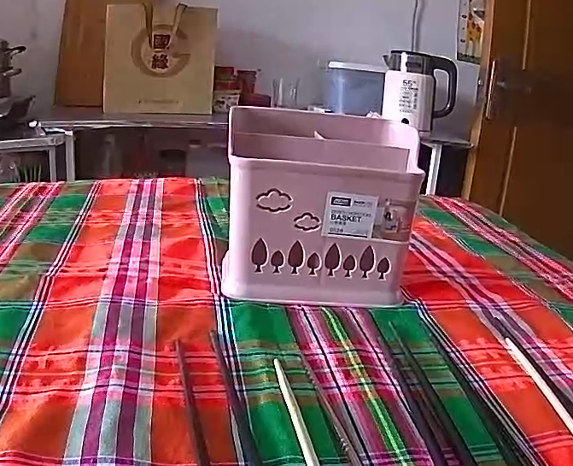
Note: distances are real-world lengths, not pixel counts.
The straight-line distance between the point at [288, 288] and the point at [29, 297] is 201 millimetres.
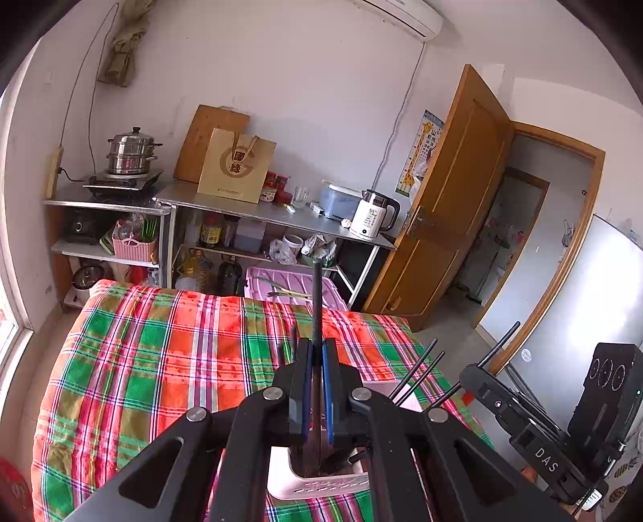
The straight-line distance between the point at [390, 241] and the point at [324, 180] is 546 millimetres.
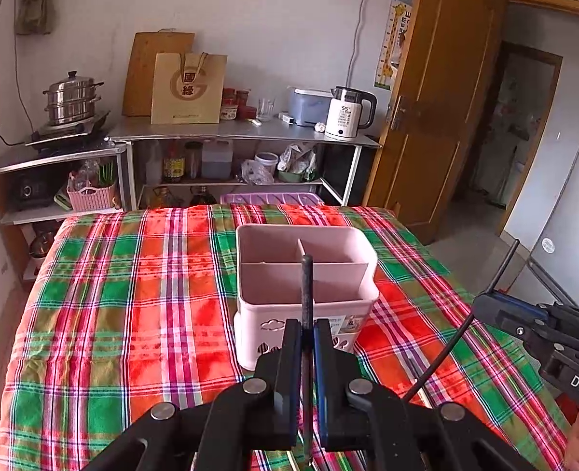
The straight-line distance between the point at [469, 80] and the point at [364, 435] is 1902 millimetres.
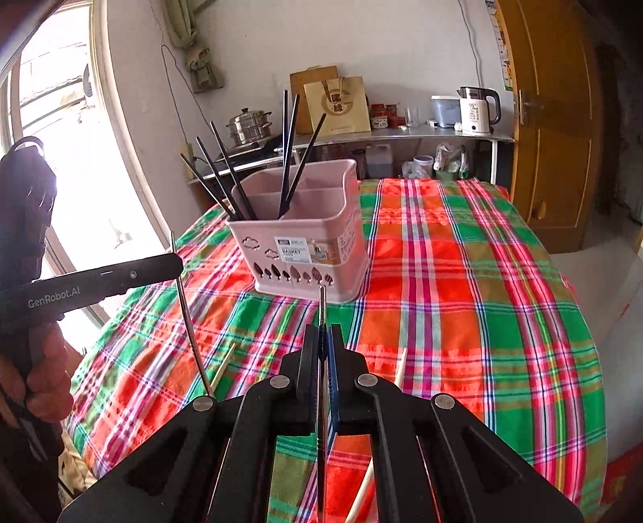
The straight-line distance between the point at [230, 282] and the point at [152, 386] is 194 millimetres.
